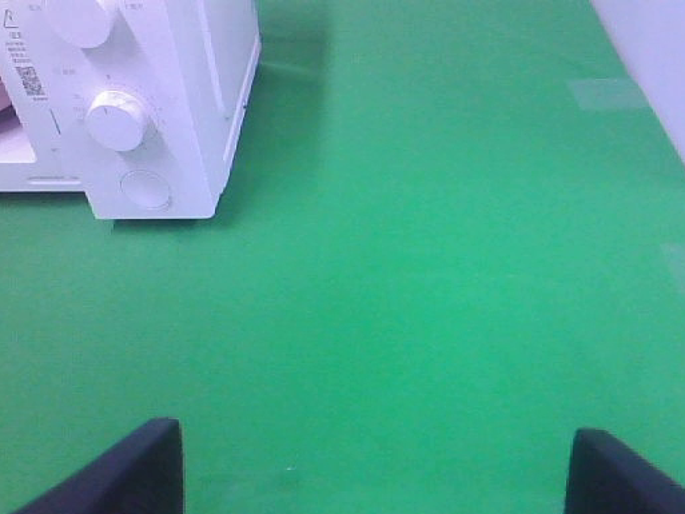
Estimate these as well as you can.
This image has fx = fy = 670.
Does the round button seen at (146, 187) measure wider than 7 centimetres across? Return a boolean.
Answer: False
